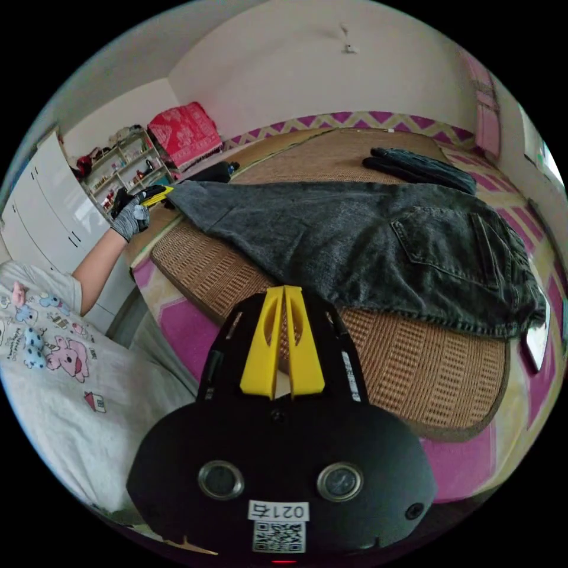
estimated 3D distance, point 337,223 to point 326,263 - 12.2 centimeters.
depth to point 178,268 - 44.8 centimeters.
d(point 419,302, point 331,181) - 42.6 centimeters.
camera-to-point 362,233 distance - 29.8 centimeters.
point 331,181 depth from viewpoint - 43.9 centimeters.
